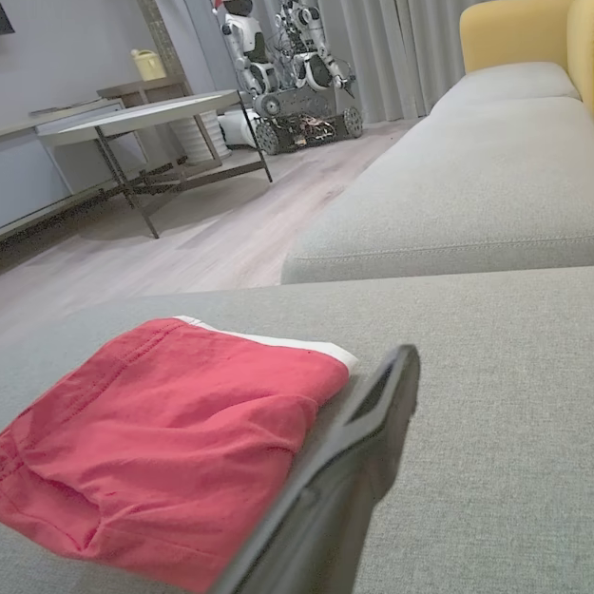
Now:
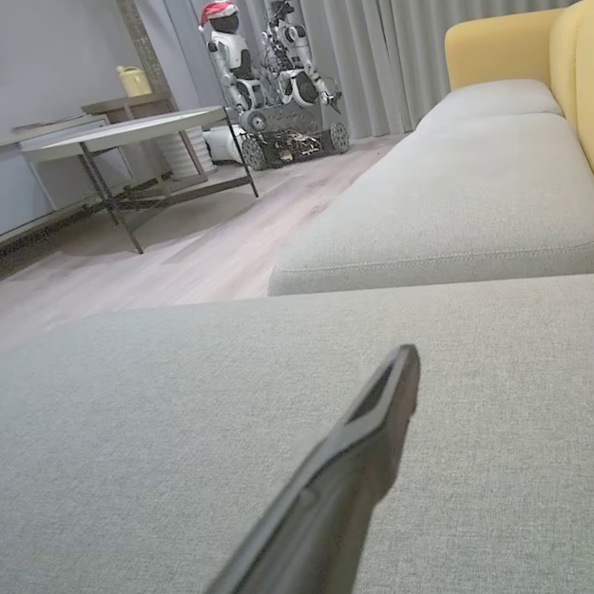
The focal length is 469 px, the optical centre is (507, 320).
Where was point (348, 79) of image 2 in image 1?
[362, 62]
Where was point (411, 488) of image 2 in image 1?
[428, 492]
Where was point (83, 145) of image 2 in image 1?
[98, 130]
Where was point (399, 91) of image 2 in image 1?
[413, 75]
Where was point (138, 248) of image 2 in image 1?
[153, 233]
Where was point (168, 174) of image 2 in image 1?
[183, 158]
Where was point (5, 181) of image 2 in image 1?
[22, 165]
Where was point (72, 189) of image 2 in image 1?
[89, 173]
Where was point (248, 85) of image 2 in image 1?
[262, 68]
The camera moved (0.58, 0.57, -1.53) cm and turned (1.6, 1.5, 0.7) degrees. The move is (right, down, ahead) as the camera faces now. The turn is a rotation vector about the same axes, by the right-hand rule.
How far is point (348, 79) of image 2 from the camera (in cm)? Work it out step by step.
In image 1: (362, 62)
Lens distortion: small
Without the rotation = (362, 62) rotated by (-1.6, -1.5, -0.7) degrees = (348, 79)
Shift in x = 348 - 348 = 0 px, too small to triangulate
Depth by eye ≈ 348.9 cm
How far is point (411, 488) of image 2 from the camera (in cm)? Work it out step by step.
In image 1: (428, 492)
Lens distortion: small
Without the rotation = (428, 492) rotated by (-1.6, -1.5, -0.7) degrees = (417, 509)
Shift in y = 509 - 488 = 21 px
Pixels from centre = 509 - 320 = 189 px
Depth = (focal length × move down - pixels from centre × move ahead) / shift = (469 × 0.57 - 189 × (-1.53)) / 21 = (267.33 - (-289.17)) / 21 = 556.5 / 21 = 26.5 cm
